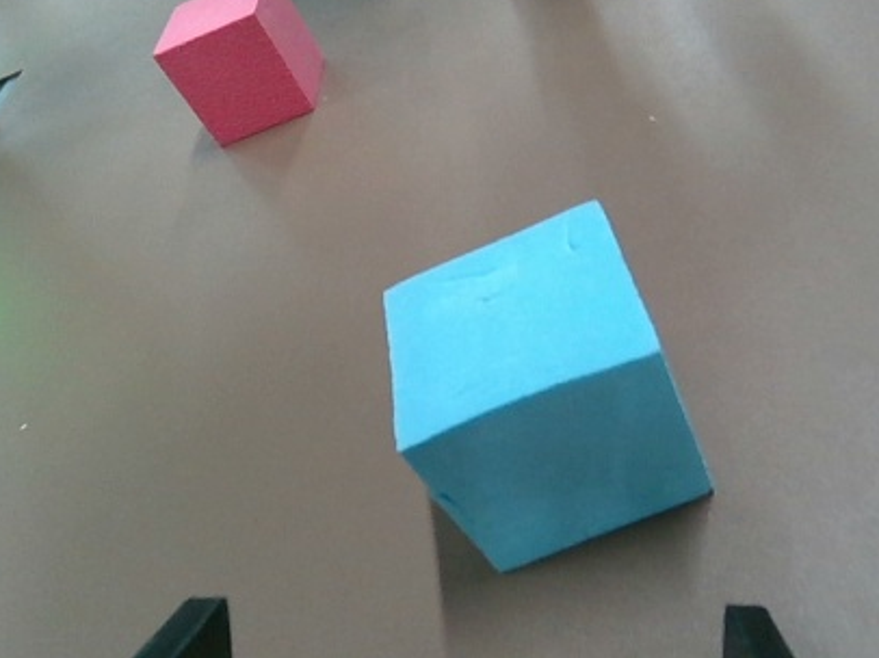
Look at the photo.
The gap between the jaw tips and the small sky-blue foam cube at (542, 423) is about 4.6 centimeters.
